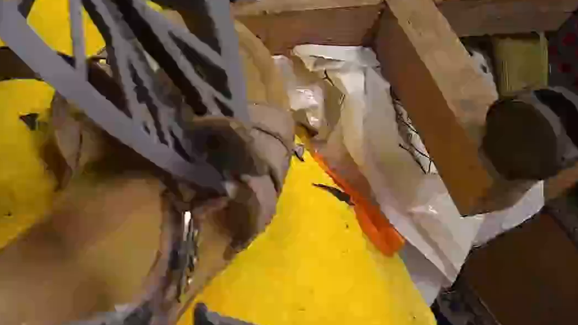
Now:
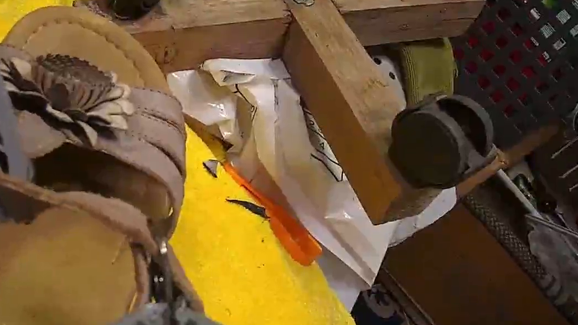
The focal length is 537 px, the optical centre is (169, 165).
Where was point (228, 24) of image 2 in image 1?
[321, 10]
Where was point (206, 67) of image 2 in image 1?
[296, 52]
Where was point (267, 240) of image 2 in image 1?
[351, 227]
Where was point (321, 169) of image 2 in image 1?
[408, 160]
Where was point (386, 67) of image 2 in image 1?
[478, 59]
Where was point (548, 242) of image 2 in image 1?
out of view
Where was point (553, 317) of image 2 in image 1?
out of view
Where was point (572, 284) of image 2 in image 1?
out of view
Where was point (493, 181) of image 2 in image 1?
out of view
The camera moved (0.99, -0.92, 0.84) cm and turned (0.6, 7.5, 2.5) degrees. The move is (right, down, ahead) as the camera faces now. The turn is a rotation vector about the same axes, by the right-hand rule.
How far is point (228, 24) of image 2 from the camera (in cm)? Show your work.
Same point in image 1: (321, 10)
Lens distortion: small
Corrected for the turn = (321, 10) rotated by (-0.6, -7.5, -2.5) degrees = (241, 15)
Shift in x = 241 - 228 = 13 px
Pixels from centre = 241 - 169 = 72 px
Depth = (focal length × move right - pixels from centre × move ahead) / shift = (537 × 0.99 - 72 × 0.84) / 13 = (531.63 - 60.48) / 13 = 471.15 / 13 = 36.2 cm
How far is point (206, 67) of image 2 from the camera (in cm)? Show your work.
Same point in image 1: (296, 52)
Lens distortion: small
Corrected for the turn = (296, 52) rotated by (-0.6, -7.5, -2.5) degrees = (219, 56)
Shift in x = 219 - 206 = 13 px
Pixels from centre = 219 - 169 = 50 px
Depth = (focal length × move right - pixels from centre × move ahead) / shift = (537 × 0.99 - 50 × 0.84) / 13 = (531.63 - 42) / 13 = 489.63 / 13 = 37.7 cm
